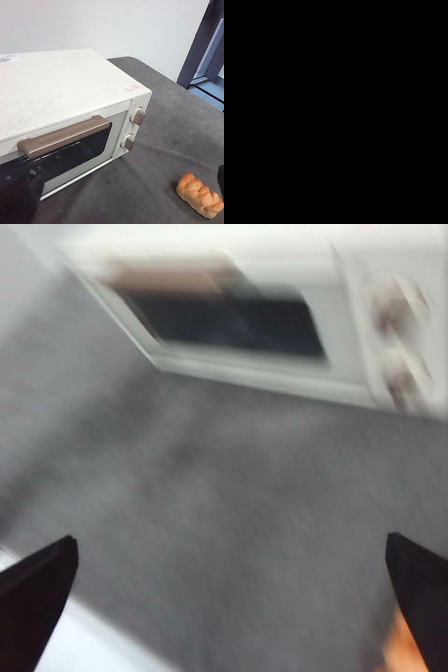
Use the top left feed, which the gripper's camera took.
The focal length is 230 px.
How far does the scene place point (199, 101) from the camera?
3.206 ft

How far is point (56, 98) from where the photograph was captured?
37.1cm

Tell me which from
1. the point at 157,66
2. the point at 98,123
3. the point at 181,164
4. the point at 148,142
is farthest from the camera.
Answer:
the point at 157,66

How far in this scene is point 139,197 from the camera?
1.669ft

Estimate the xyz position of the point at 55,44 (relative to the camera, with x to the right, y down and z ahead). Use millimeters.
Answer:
(-193, -233, 841)

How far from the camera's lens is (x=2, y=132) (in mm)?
291

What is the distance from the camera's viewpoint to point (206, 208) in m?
0.483

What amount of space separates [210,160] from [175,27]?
36.34 inches

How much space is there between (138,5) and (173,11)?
311mm

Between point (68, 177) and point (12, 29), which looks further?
point (12, 29)

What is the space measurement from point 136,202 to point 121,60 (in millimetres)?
787

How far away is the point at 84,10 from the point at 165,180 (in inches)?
24.79

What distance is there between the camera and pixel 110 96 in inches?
16.28

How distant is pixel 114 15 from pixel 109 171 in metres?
0.671

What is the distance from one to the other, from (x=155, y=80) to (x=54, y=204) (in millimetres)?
736

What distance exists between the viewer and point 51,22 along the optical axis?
2.547ft

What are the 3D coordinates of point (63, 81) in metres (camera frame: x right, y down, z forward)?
(-0.082, -0.052, 0.416)

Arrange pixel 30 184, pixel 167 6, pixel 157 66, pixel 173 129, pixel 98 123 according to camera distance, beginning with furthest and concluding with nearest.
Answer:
pixel 157 66 > pixel 167 6 > pixel 173 129 > pixel 98 123 > pixel 30 184

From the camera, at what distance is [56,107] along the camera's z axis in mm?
353

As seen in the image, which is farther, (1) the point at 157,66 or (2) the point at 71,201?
(1) the point at 157,66

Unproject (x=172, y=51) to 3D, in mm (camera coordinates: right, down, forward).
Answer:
(388, -389, 1490)

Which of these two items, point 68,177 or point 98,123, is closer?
point 98,123

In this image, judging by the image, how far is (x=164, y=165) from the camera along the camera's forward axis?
2.002 ft
